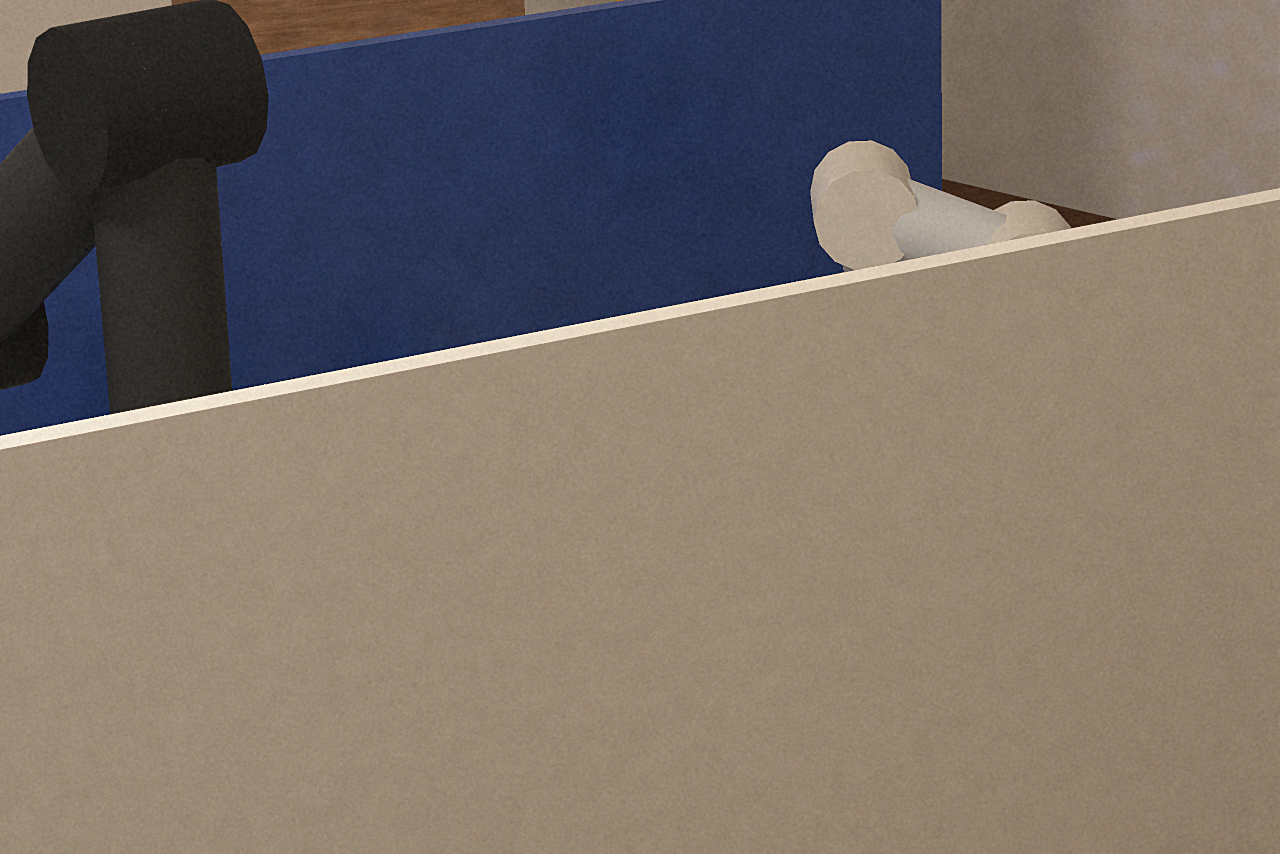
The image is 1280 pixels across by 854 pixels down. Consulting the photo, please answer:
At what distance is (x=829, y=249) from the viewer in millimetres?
2777

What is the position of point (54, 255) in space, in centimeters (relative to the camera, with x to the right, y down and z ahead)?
(-37.1, -10.9, 219.1)

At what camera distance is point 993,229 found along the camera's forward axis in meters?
2.75

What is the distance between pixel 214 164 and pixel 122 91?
96mm

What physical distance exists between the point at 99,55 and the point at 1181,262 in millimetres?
659

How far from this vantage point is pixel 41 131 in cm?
213.8

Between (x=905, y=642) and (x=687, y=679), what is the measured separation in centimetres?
14.8

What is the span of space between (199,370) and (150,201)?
115mm

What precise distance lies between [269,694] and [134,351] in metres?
0.37

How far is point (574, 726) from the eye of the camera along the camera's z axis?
1.96 meters

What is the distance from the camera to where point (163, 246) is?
212.9 cm

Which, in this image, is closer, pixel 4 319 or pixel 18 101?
pixel 4 319

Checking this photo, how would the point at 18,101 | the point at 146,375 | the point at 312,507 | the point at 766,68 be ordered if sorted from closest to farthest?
the point at 312,507, the point at 146,375, the point at 18,101, the point at 766,68

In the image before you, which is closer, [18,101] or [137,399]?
[137,399]

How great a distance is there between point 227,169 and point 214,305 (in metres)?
0.76

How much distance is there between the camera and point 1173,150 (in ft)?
21.00

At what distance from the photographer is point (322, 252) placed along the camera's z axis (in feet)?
9.72

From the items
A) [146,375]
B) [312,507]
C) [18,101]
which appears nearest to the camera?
[312,507]

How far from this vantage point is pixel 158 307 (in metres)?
2.14

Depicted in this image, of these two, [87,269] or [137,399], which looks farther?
[87,269]

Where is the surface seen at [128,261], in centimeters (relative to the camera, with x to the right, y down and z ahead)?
(-31.5, -10.2, 213.3)

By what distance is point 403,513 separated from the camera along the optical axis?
187.0cm

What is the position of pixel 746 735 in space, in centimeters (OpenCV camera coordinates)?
(6.2, 18.0, 202.1)
